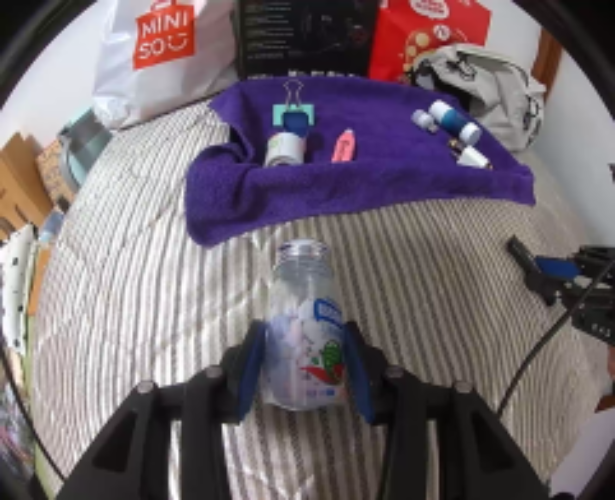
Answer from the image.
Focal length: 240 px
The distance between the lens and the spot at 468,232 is 16.4 centimetres.
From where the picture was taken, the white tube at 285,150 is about 15.1 centimetres away.
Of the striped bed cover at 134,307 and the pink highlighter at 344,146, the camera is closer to the striped bed cover.
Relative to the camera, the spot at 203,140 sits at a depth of 21.5 centimetres.
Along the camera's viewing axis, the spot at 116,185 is 18.5 centimetres out.
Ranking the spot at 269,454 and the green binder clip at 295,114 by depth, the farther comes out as the green binder clip at 295,114.
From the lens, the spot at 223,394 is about 6.9 centimetres away.
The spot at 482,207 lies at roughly 18.1 centimetres from the camera.
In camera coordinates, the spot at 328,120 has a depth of 22.5 centimetres.
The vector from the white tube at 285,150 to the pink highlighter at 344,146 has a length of 5.9 centimetres.
